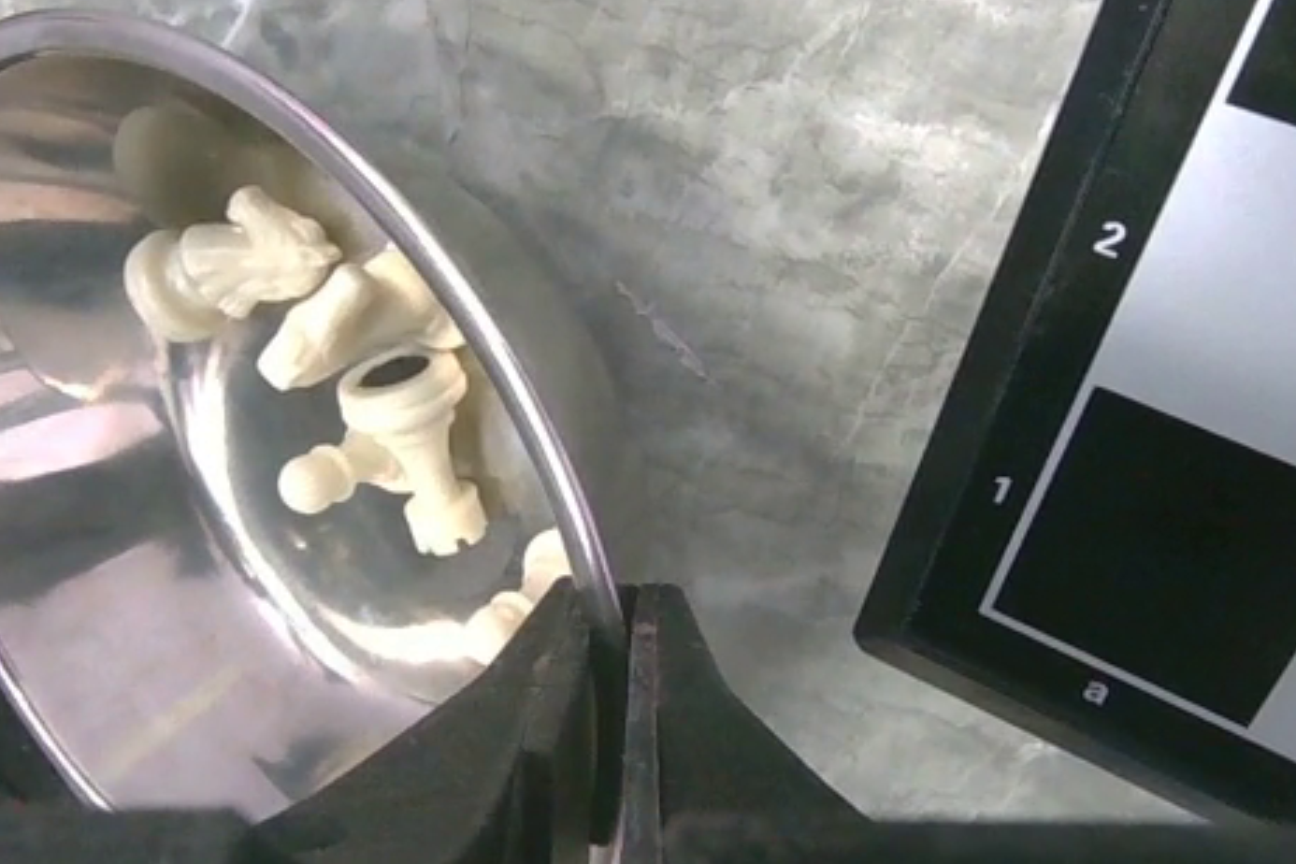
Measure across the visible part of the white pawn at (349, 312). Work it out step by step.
Actual span: about 1.3 cm
Edge pixels: (338, 267), (361, 356)
Apparent span = sqrt((361 - 338)^2 + (356 - 267)^2) = 92 px
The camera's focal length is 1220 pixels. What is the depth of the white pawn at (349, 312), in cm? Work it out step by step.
Distance from the camera = focal length * actual span / apparent span = 1220 * 1.3 / 92 = 17.2 cm
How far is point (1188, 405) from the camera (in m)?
0.130
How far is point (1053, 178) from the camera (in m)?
0.128
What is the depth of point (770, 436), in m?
0.172
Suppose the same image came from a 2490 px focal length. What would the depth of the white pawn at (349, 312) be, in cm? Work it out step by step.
Distance from the camera = focal length * actual span / apparent span = 2490 * 1.3 / 92 = 35.2 cm
